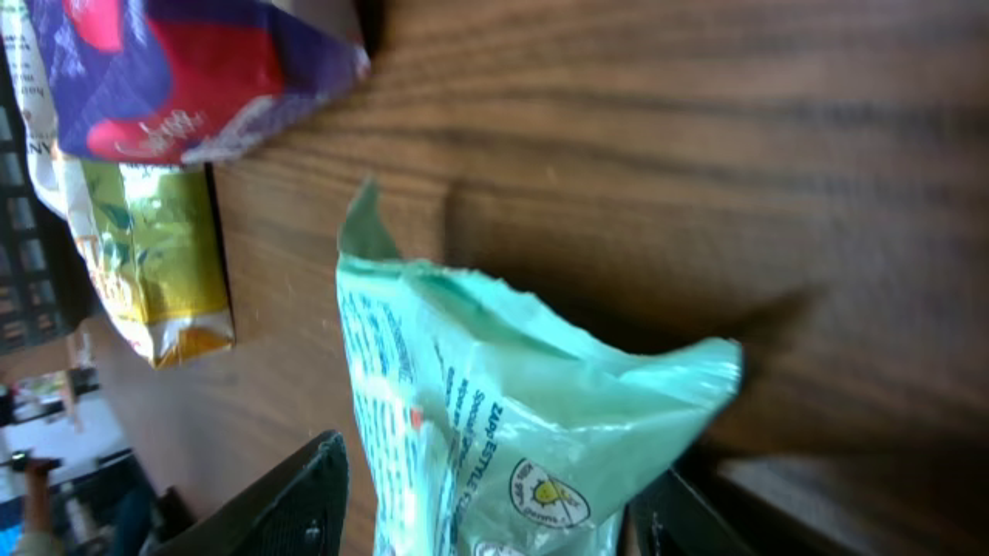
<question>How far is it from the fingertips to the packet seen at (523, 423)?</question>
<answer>2.8 cm.</answer>
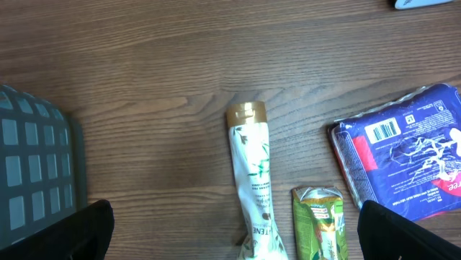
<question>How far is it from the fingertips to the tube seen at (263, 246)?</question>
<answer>18.0 cm.</answer>
